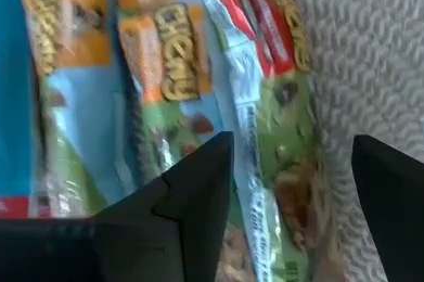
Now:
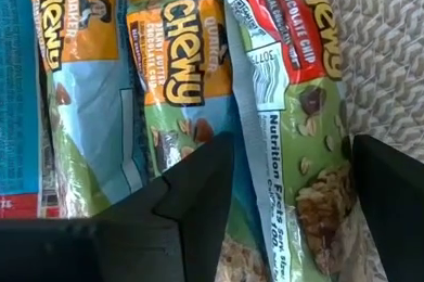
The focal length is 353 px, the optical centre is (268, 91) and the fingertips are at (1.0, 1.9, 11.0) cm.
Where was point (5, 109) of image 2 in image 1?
out of view
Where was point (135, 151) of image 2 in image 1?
[126, 151]
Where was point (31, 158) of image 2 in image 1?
[24, 160]
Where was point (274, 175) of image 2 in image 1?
[253, 162]
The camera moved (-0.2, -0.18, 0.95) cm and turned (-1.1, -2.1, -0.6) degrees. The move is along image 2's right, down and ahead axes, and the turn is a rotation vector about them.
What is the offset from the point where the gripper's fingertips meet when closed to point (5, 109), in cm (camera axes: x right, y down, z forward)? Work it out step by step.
In image 1: out of view, so can't triangulate
Estimated depth: about 12.0 cm
Right of the camera: about -9.1 cm
Down from the camera: about 0.6 cm
Offset = (right, down, depth) - fingertips = (-9.1, 0.6, 12.0) - (1.0, 1.9, 11.0) = (-10.1, -1.3, 1.0) cm
Would closing now pinch that exact spot? no
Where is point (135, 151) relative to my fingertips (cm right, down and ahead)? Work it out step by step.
In image 1: (126, 151)
Lens distortion: small
With the camera's turn undone = (126, 151) rotated by (1.1, 2.1, 0.6) degrees = (141, 142)
Parallax in y = 142 - 151 = -9 px, too small to triangulate
Estimated depth: about 11.6 cm
Right of the camera = (x - centre x) * depth / focal length = (135 - 268) * 11.6 / 353 = -4.4 cm
Down from the camera = (y - centre y) * depth / focal length = (151 - 91) * 11.6 / 353 = 2.0 cm
Offset = (right, down, depth) - fingertips = (-4.4, 2.0, 11.6) - (1.0, 1.9, 11.0) = (-5.4, 0.1, 0.6) cm
Would closing now pinch that exact spot? no
